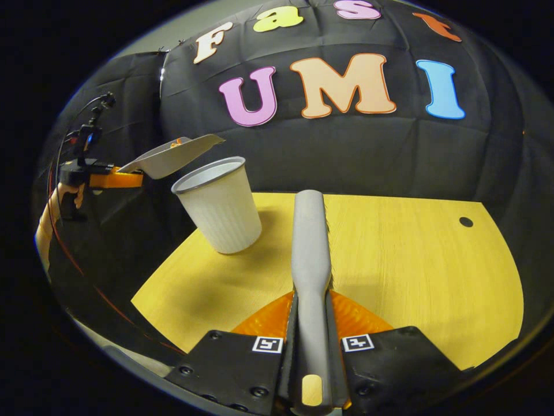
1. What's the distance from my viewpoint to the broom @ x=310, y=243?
13.7 centimetres
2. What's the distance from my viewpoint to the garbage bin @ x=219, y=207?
43.7 centimetres
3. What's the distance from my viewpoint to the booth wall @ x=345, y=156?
67.1 centimetres
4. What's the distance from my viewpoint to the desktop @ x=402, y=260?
35.2 centimetres
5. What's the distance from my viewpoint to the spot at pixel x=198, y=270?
48.3 centimetres
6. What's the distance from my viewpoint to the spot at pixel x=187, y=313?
34.8 centimetres
